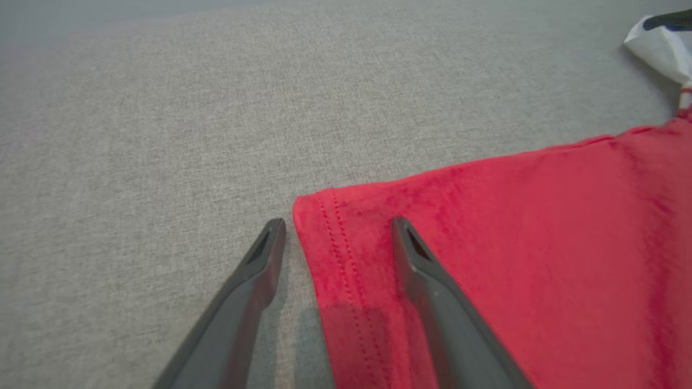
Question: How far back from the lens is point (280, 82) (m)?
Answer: Point (280, 82) sits about 0.161 meters away.

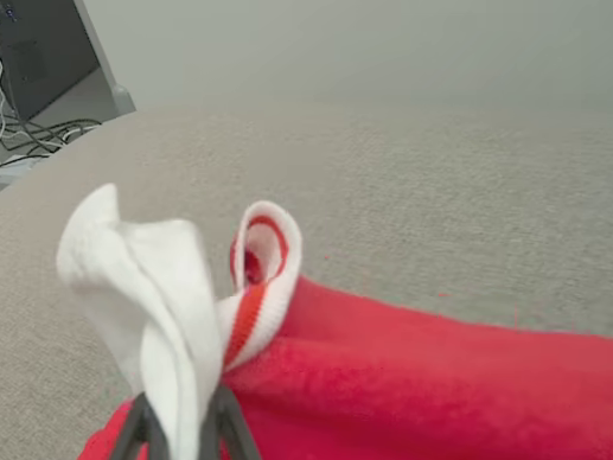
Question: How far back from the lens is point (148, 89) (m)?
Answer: Point (148, 89) sits about 0.976 meters away.

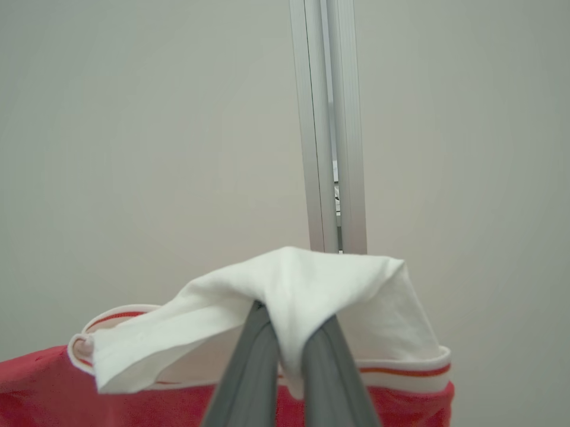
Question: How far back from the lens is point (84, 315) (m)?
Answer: Point (84, 315) sits about 0.505 meters away.

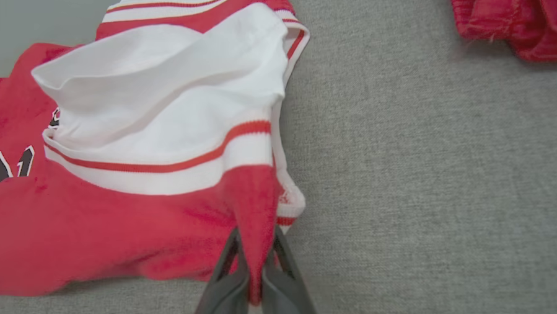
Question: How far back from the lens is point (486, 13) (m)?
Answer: Point (486, 13) sits about 0.135 meters away.

